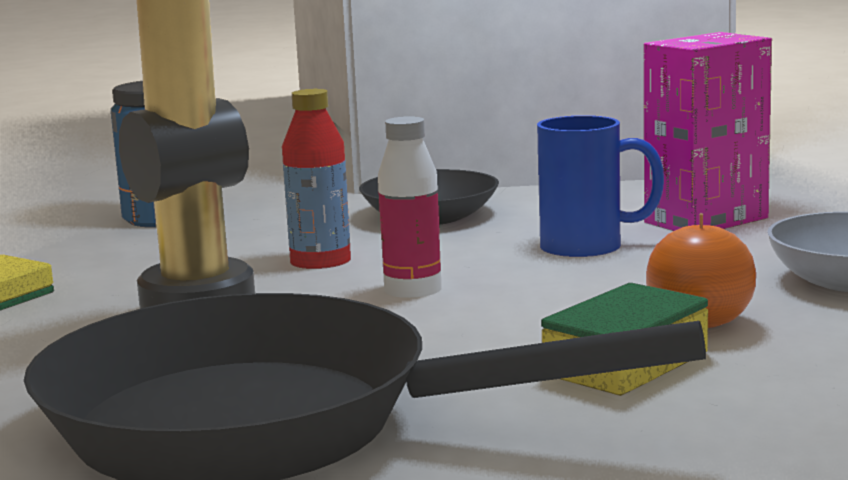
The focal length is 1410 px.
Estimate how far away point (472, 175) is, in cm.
137.1
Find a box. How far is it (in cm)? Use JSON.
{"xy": [709, 128], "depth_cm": 121.3}
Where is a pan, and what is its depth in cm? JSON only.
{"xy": [279, 378], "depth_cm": 92.9}
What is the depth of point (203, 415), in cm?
87.3
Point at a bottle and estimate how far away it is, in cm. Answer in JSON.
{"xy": [409, 212], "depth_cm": 107.9}
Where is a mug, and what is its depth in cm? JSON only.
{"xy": [587, 184], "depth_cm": 116.8}
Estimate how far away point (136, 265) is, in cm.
122.1
